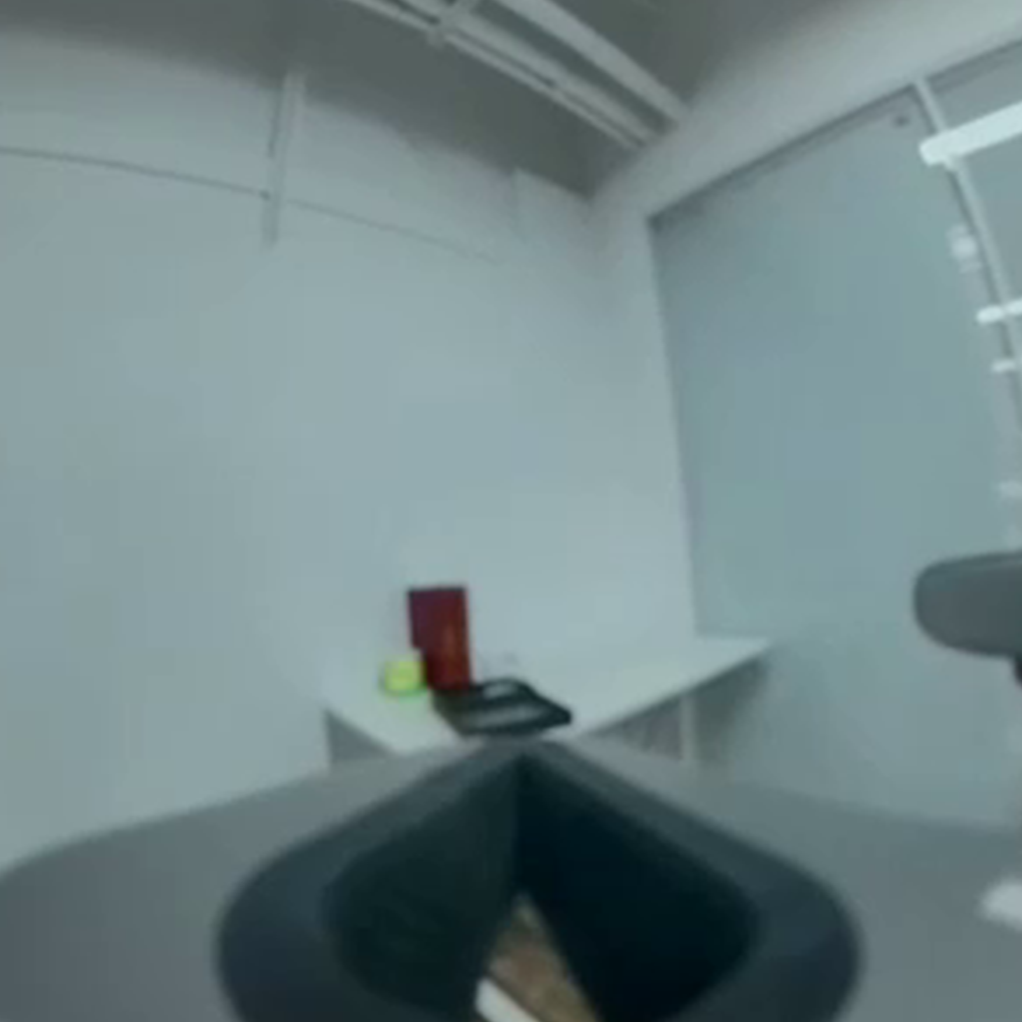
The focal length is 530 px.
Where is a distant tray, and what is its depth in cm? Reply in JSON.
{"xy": [505, 708], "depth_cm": 104.0}
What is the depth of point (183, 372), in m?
1.127
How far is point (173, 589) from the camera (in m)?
1.055
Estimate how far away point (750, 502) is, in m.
1.631
